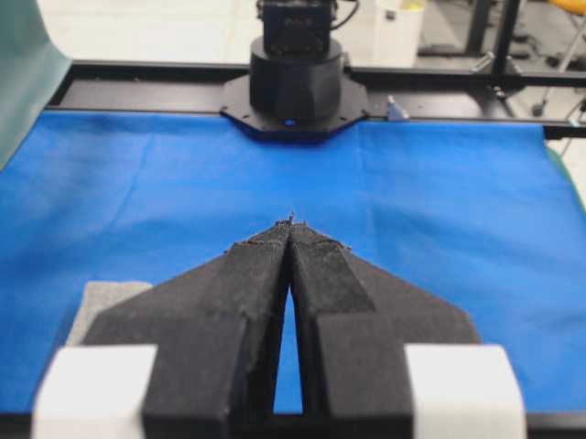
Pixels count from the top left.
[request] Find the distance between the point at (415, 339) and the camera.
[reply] 8.8 centimeters
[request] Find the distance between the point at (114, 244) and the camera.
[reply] 57.8 centimeters
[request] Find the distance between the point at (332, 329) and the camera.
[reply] 9.1 centimeters
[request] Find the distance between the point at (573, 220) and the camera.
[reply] 61.8 centimeters
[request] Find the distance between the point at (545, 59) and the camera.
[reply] 300.4 centimeters
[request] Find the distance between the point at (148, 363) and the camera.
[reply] 7.9 centimeters
